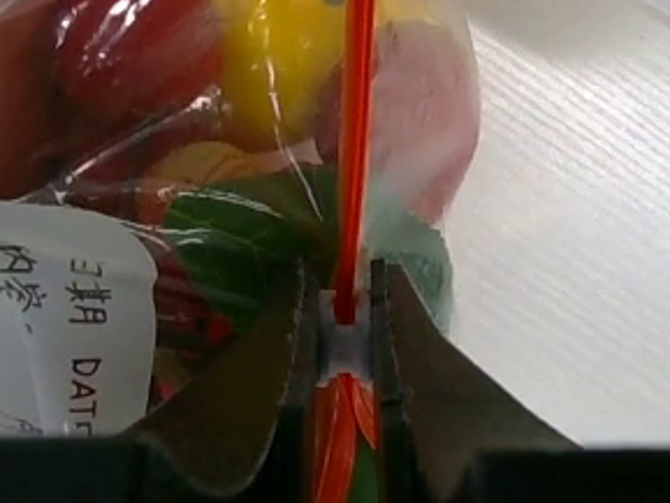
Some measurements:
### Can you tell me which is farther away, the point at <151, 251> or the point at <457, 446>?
The point at <151, 251>.

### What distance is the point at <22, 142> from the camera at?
146 millimeters.

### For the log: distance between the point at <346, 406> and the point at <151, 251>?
38 millimeters.

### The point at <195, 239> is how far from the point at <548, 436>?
74 millimeters.

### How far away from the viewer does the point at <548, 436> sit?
83 millimeters.

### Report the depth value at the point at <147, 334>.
141 millimeters.

